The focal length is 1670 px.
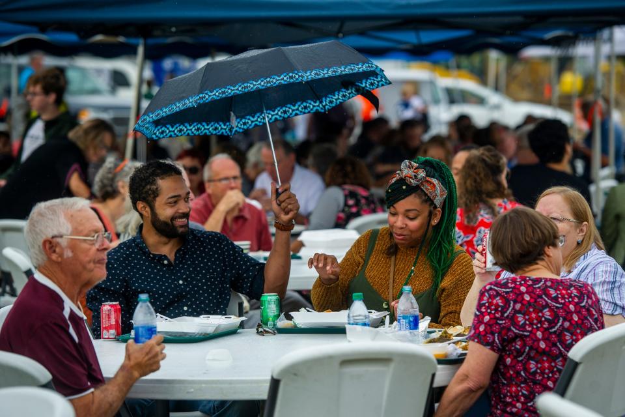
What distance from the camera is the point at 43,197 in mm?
13186

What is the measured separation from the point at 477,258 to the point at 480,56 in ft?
153

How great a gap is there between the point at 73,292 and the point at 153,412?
1.37 metres

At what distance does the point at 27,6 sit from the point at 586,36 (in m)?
9.75

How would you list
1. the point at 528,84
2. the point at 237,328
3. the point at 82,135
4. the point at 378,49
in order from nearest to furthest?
the point at 237,328 < the point at 82,135 < the point at 378,49 < the point at 528,84

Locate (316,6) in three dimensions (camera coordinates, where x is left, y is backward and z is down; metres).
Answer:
(-0.03, -11.24, -1.36)

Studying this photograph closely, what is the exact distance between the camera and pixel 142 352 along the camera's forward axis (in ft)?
17.3

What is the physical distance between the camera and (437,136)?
49.8 feet

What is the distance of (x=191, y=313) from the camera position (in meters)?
7.62

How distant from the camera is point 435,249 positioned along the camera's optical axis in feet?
24.5

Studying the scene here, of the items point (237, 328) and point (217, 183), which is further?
point (217, 183)

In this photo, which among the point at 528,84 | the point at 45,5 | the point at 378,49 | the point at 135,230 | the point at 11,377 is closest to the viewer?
the point at 11,377

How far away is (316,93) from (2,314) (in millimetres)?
2871

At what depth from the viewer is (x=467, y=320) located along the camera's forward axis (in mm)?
6854

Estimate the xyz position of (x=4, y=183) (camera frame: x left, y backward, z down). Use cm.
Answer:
(291, -1571, -24)

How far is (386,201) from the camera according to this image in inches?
299

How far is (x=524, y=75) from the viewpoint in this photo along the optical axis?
50.6 meters

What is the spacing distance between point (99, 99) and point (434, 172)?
29802 millimetres

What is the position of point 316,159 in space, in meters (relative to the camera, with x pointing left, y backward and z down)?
(-0.04, -16.89, -0.49)

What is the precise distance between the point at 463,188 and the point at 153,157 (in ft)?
30.4

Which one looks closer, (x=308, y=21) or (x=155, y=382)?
(x=155, y=382)

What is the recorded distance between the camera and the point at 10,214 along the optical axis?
521 inches

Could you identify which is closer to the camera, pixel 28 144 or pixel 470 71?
pixel 28 144
